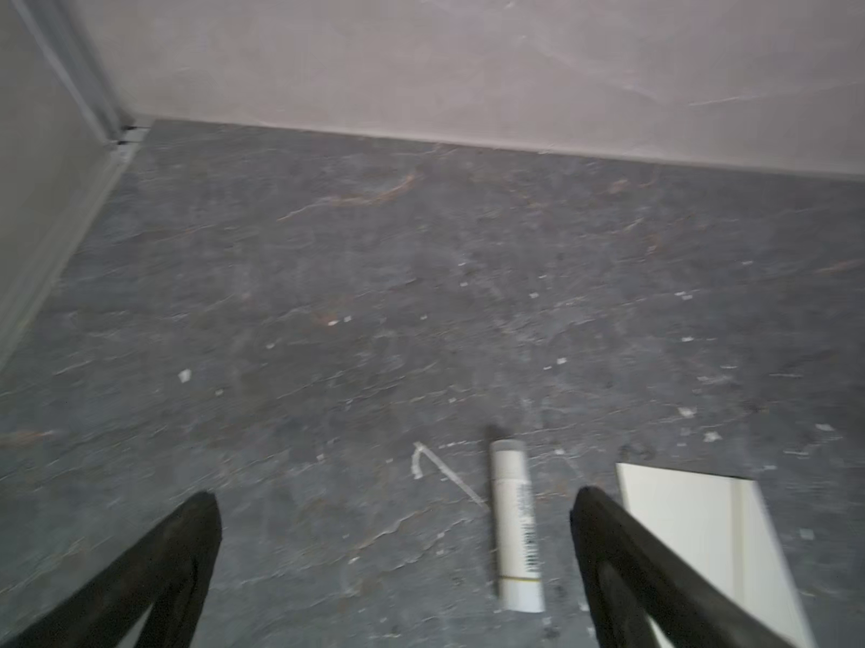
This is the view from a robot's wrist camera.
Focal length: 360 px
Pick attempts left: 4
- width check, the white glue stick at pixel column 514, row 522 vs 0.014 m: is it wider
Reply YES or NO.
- YES
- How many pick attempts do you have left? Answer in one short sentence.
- I have 4 pick attempts left.
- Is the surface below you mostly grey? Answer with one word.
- Yes
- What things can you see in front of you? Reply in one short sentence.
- I can see a white tube, a flat white rectangular object, and my two dark gripper fingers on a grey marbled surface.
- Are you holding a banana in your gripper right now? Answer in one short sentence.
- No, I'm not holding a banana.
